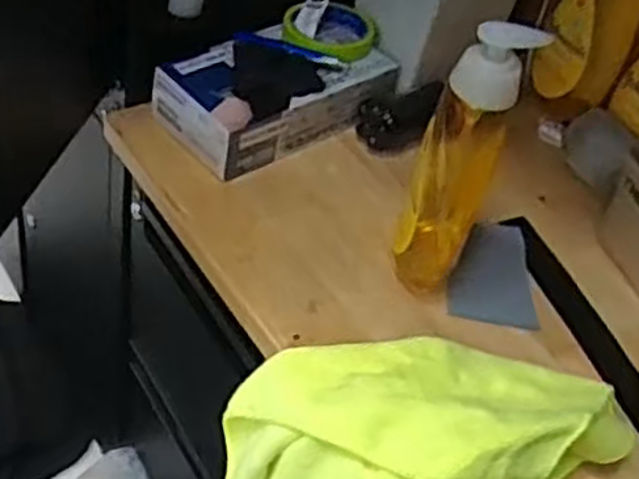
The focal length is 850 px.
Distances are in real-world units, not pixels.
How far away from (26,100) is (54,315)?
2.642 ft

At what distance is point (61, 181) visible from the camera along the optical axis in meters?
1.393

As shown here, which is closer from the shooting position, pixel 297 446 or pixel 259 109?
pixel 297 446

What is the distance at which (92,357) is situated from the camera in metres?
1.440

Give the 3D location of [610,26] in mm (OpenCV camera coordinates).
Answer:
(293, -215, 918)

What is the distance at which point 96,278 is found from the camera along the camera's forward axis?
142.9 cm

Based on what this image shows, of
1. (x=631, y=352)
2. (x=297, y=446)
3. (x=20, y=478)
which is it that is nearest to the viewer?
(x=297, y=446)

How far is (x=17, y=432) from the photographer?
1.403 meters

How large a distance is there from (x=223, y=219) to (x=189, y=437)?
295 mm

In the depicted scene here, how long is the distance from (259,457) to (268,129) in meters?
0.313

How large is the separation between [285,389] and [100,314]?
2.813ft

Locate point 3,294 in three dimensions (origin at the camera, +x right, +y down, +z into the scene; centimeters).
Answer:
(-60.8, 10.5, 157.5)

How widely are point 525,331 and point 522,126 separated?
0.990 feet

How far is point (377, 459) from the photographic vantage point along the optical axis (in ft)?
1.982

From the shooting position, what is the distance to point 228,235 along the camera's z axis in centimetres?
76.7

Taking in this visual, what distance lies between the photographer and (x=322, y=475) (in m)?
0.633

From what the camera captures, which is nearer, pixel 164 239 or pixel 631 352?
pixel 631 352

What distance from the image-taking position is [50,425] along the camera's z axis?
1417 millimetres

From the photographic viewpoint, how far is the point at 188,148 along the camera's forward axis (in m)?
0.817

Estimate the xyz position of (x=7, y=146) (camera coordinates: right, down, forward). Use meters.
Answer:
(-0.259, -0.078, 0.685)

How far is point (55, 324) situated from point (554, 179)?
0.905m

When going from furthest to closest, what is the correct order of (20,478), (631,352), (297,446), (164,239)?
1. (20,478)
2. (164,239)
3. (631,352)
4. (297,446)

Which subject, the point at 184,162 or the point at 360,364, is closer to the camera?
the point at 360,364
